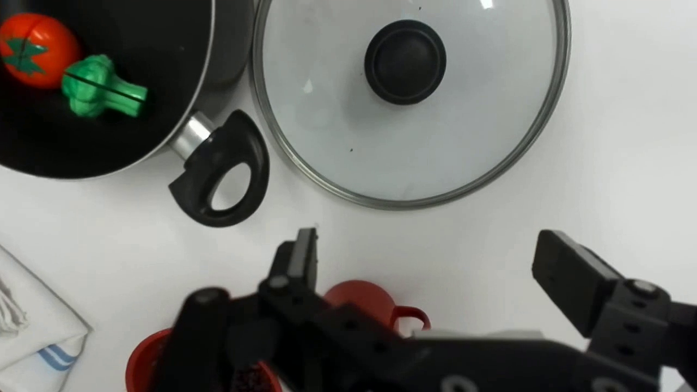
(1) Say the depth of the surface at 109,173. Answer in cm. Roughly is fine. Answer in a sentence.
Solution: The surface at 109,173 has a depth from the camera of 27 cm.
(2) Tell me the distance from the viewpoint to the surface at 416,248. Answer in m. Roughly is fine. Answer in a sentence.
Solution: Relative to the camera, the surface at 416,248 sits at a depth of 0.38 m.
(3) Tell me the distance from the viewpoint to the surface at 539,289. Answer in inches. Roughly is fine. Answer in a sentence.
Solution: The surface at 539,289 appears at a camera distance of 15 in.
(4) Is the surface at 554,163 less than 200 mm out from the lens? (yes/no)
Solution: no
